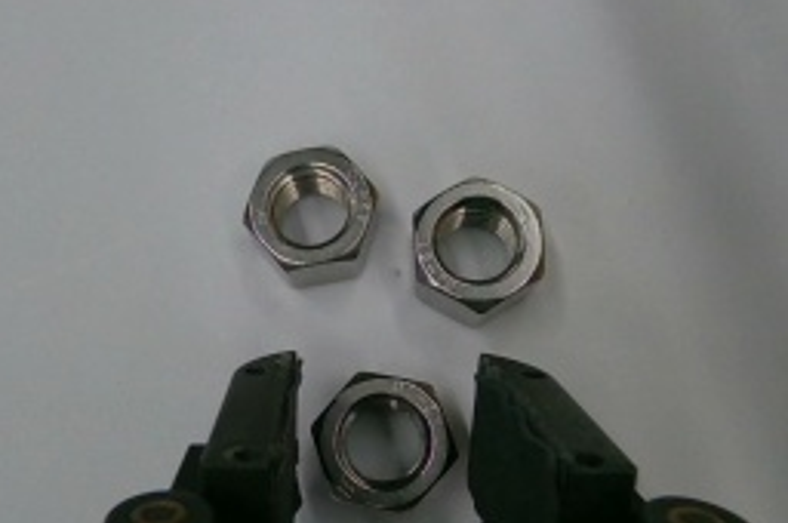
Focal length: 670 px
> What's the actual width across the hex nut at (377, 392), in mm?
Something like 24 millimetres.
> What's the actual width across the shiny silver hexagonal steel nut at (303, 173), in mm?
Something like 22 millimetres.
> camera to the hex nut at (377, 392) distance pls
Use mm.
It's roughly 111 millimetres from the lens.
